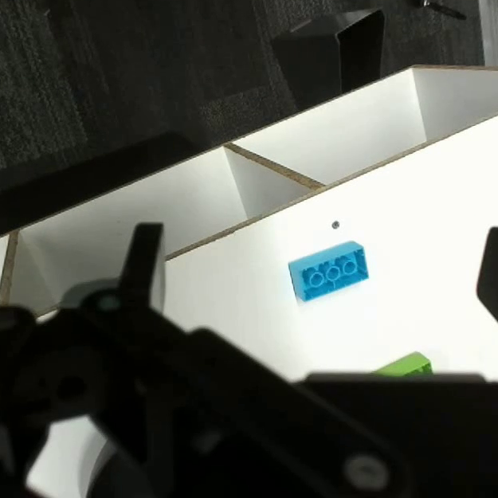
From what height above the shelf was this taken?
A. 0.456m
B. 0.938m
A.
